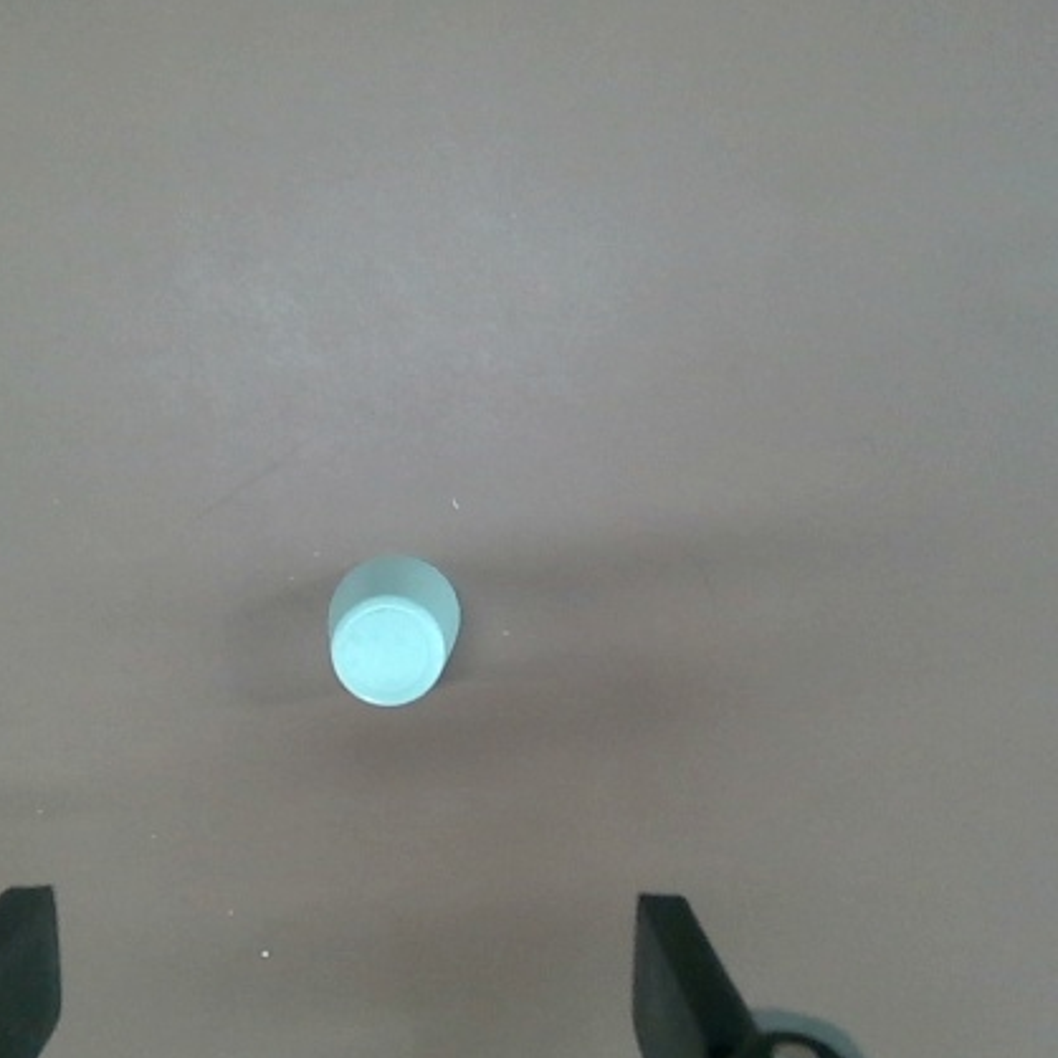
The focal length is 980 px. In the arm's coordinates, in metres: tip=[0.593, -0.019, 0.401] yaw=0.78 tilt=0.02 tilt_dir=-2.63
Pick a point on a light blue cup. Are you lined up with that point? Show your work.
Light blue cup: pixel (396, 608)
Spot straight below the gripper: (405, 611)
Gap right in the image ≈ -0.004 m
Gap up in the image ≈ 0.001 m
Image right, in the arm's axes = (cos(yaw), sin(yaw)) = (cos(0.78), sin(0.78)) = (0.711, 0.703)
Image up, in the arm's axes = (-sin(yaw), cos(yaw)) = (-0.703, 0.711)
Move = gap right × image right + gap up × image up = -0.004 × (0.711, 0.703) + 0.001 × (-0.703, 0.711) = (-0.004, -0.002) m
New position = tip + move = (0.593, -0.019) + (-0.004, -0.002) = (0.589, -0.021) m
Length of the move = √((-0.004)² + (-0.002)²) = 0.004 m
Lined up (within 0.02 m)? 0.004 < 0.02, so yes
